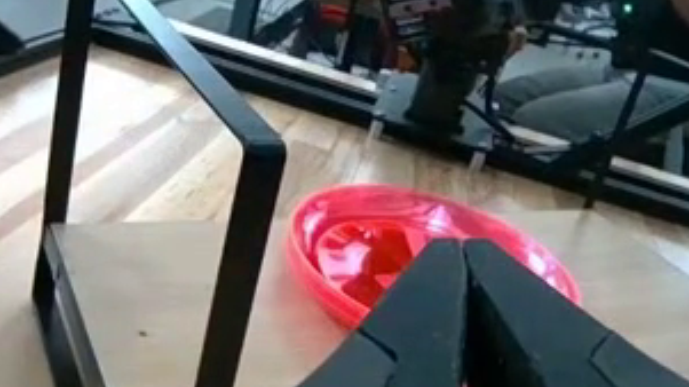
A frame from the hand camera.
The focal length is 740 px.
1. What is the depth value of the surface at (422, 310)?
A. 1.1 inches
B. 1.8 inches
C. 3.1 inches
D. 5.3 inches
C
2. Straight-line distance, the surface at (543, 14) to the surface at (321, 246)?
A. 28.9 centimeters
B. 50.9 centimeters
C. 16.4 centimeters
A
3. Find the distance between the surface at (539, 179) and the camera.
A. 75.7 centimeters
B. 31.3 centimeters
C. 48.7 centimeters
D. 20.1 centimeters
A
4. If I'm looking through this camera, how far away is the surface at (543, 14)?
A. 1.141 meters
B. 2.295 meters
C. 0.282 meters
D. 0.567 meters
D
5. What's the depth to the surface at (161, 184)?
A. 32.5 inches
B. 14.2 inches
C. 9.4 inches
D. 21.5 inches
D
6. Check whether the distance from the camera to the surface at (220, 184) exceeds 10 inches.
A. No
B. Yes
B
